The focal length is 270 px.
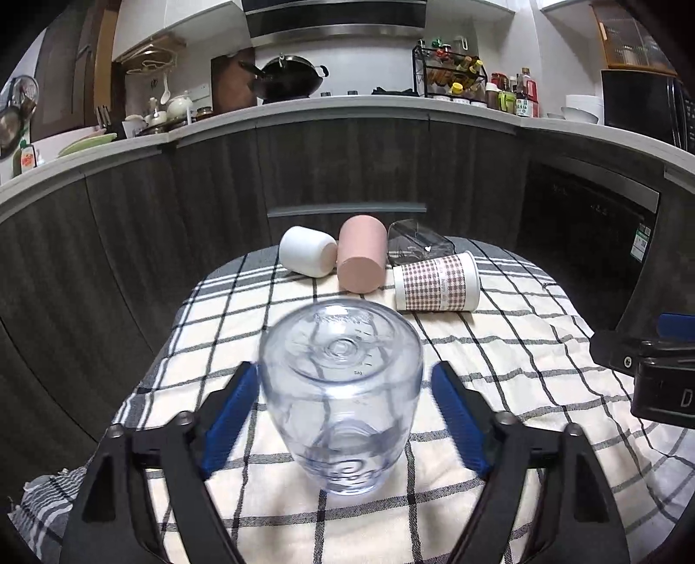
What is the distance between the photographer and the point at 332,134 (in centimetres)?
77.5

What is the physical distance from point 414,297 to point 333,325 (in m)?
0.192

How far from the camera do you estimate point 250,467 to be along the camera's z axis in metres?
0.158

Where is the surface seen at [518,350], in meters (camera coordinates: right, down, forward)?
(0.189, 0.061, 0.241)

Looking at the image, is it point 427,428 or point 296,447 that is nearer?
point 296,447

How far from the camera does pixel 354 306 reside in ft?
0.389

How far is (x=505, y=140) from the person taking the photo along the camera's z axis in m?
0.728

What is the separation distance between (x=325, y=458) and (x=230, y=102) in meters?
1.644

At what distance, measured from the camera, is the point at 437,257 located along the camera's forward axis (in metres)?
0.308

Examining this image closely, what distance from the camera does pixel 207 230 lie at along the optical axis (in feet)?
3.165

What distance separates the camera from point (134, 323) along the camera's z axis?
664 millimetres

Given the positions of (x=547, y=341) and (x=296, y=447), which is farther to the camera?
(x=547, y=341)

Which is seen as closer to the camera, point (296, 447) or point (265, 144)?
point (296, 447)

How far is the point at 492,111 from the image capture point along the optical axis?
0.663 metres

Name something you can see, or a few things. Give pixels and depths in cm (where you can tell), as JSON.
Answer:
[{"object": "clear plastic cup", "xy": [344, 390]}, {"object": "clear glass", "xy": [416, 242]}, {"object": "checked cloth", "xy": [499, 390], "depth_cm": 20.5}, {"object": "checked paper cup", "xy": [437, 282], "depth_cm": 27.4}, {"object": "white cup", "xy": [306, 250], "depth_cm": 35.4}, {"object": "pink cup", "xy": [362, 257], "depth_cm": 31.3}]

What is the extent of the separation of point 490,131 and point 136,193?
124.3 centimetres

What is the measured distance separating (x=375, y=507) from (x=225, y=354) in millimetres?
209

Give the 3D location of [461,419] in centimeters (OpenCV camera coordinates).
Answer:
(4.0, 4.3, 7.8)
